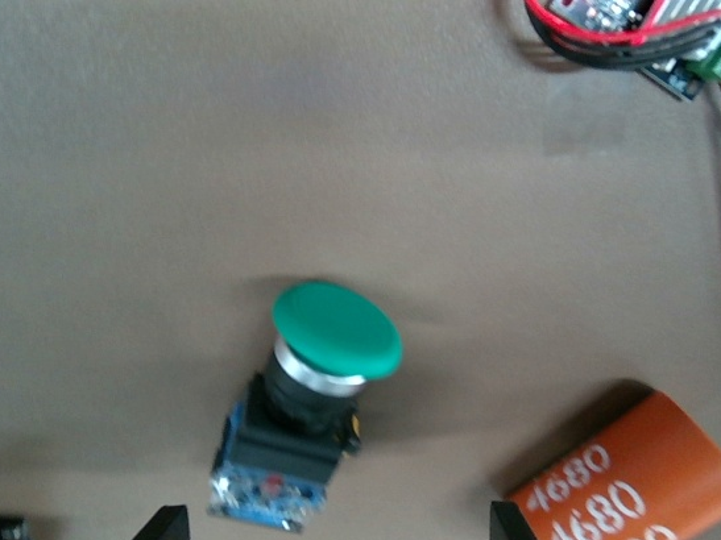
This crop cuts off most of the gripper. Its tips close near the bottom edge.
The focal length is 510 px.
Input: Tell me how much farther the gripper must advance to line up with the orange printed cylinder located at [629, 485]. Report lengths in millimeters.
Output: I'd say 8 mm.
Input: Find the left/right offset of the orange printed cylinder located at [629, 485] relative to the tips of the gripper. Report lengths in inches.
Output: 4 in right or so.
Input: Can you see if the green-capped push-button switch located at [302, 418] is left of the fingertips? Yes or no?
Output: yes
